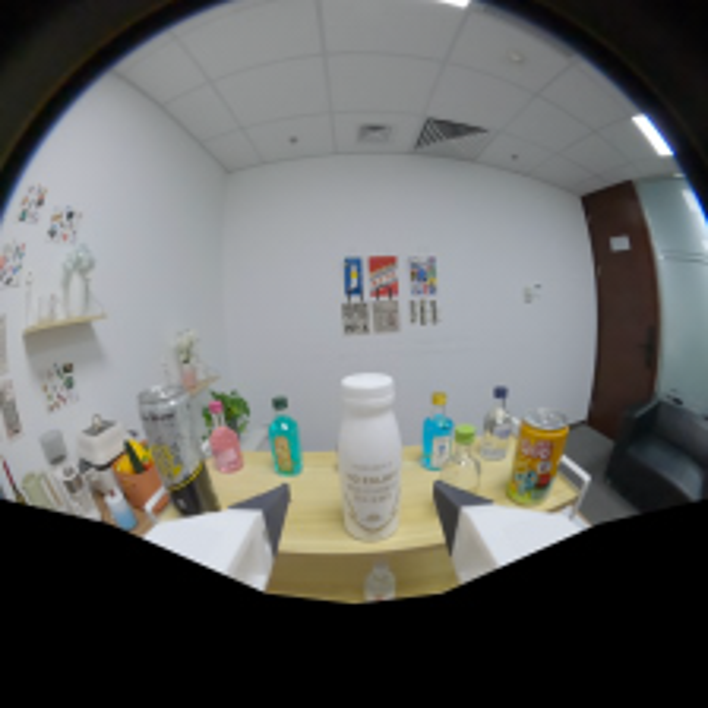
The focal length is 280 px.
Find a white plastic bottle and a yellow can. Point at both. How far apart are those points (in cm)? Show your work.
White plastic bottle: at (368, 459), depth ≈ 19.4 cm
Yellow can: at (538, 459), depth ≈ 20.4 cm
Gap in the image plane ≈ 16.6 cm
Depth gap = 20.4 - 19.4 = 1.0 cm
Total distance = √(gap in the image plane² + depth gap²) = √(16.6² + 1.0²) = 16.6 cm
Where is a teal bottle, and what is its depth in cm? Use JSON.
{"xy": [286, 437], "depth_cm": 31.6}
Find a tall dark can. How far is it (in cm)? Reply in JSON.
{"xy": [169, 453], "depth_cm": 19.5}
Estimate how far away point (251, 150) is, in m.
1.532
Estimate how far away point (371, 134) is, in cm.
150.4
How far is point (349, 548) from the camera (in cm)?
20.2
